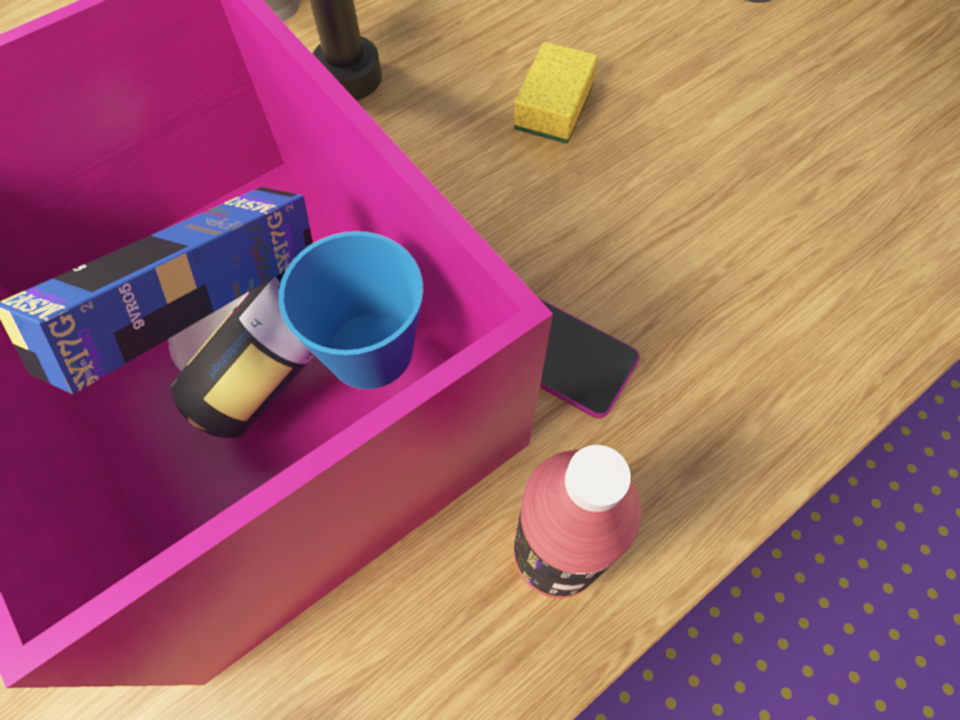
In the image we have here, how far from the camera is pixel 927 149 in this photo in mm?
691

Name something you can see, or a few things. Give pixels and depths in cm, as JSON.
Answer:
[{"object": "bottle", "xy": [575, 520], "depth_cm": 34.6}, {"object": "cup", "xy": [355, 306], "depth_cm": 48.5}]

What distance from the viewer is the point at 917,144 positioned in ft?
2.276

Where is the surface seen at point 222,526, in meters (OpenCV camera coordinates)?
(-0.120, 0.078, 0.311)

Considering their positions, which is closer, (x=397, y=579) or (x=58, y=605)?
(x=58, y=605)

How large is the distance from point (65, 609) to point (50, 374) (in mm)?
121

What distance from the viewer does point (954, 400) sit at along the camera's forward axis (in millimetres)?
1366

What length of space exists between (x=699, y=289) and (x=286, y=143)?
1.339 feet

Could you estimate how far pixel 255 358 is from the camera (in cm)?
47.7

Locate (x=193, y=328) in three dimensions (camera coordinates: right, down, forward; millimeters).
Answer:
(-254, -28, 590)

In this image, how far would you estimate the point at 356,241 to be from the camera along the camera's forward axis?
0.434 meters

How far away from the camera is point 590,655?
487 mm

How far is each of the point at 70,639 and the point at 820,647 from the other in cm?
123.1

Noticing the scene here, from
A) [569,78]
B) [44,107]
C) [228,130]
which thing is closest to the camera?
[44,107]

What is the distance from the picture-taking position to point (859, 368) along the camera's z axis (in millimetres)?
584

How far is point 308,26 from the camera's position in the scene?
2.564 feet

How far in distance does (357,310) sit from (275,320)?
0.058 meters

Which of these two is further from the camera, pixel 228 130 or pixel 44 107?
pixel 228 130
